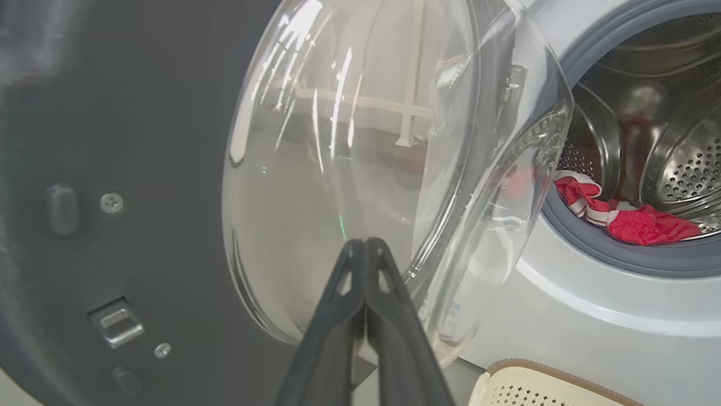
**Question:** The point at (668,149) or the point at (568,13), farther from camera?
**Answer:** point at (668,149)

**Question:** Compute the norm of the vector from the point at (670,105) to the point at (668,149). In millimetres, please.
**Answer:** 83

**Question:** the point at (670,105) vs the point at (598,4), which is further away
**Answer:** point at (670,105)

